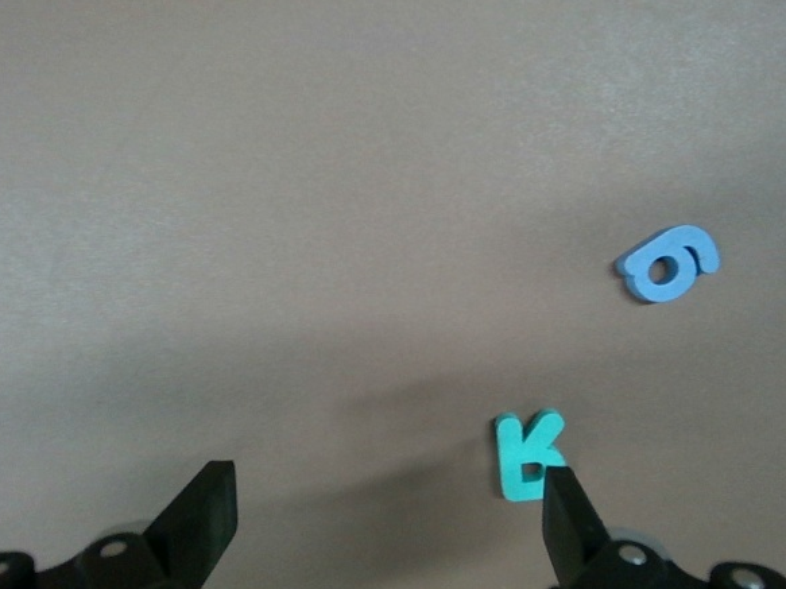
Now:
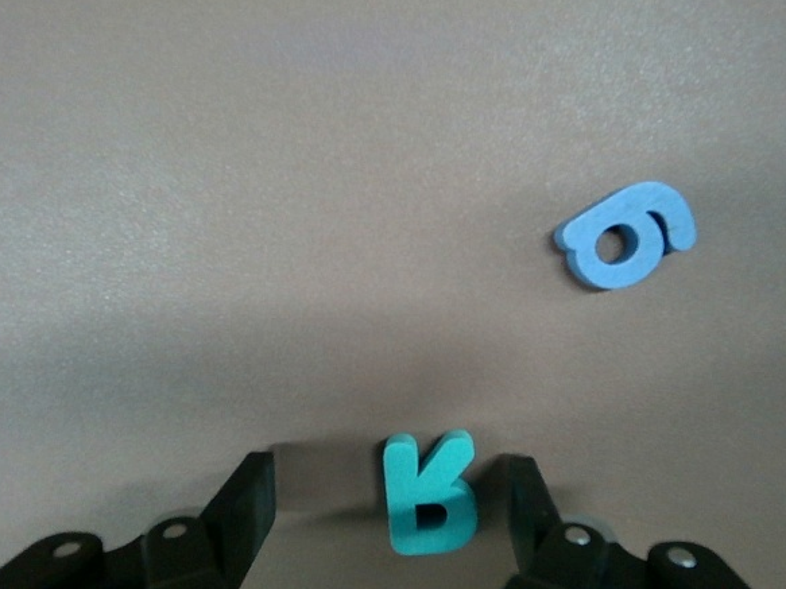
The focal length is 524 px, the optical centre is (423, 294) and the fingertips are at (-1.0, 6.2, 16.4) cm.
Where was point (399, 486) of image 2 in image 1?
[508, 451]
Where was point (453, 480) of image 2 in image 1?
[549, 445]
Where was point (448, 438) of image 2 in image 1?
[544, 414]
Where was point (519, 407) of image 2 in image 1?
[595, 390]
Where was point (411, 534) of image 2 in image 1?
[518, 485]
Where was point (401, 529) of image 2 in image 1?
[510, 481]
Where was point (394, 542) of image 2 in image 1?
[505, 491]
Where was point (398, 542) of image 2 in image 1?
[508, 491]
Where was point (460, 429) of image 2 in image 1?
[552, 407]
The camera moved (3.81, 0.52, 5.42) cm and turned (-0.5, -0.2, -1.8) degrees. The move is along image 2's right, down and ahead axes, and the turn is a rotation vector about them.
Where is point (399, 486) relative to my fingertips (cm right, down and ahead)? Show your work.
In image 1: (508, 451)
Lens distortion: small
Without the rotation = (508, 451) rotated by (0.5, 0.2, 1.8) degrees = (505, 449)
Shift in x = 505 - 399 = 106 px
Pixels from centre = 505 - 423 = 82 px
Depth = (focal length * move right - pixels from centre * move ahead) / shift = (524 * 3.81 - 82 * 5.42) / 106 = (1996.44 - 444.44) / 106 = 1552 / 106 = 14.6 cm
Right of the camera = (x - centre x) * depth / focal length = (399 - 423) * 14.6 / 524 = -0.7 cm
Down from the camera = (y - centre y) * depth / focal length = (486 - 294) * 14.6 / 524 = 5.3 cm
From the fingertips = (right, down, depth) - fingertips = (-0.7, 5.3, 14.6) - (-1.0, 6.2, 16.4) = (0.3, -0.9, -1.8) cm
Would closing now pinch that exact spot? yes
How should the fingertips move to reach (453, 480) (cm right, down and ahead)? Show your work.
In image 1: (549, 445)
Lens distortion: small
Without the rotation = (549, 445) rotated by (0.5, 0.2, 1.8) degrees = (546, 444)
Shift in x = 546 - 453 = 93 px
Pixels from centre = 546 - 423 = 123 px
Depth = (focal length * move right - pixels from centre * move ahead) / shift = (524 * 3.81 - 123 * 5.42) / 93 = (1996.44 - 666.66) / 93 = 1329.78 / 93 = 14.3 cm
Right of the camera = (x - centre x) * depth / focal length = (453 - 423) * 14.3 / 524 = 0.8 cm
Down from the camera = (y - centre y) * depth / focal length = (480 - 294) * 14.3 / 524 = 5.1 cm
From the fingertips = (right, down, depth) - fingertips = (0.8, 5.1, 14.3) - (-1.0, 6.2, 16.4) = (1.8, -1.1, -2.1) cm
Would closing now pinch that exact spot? maybe
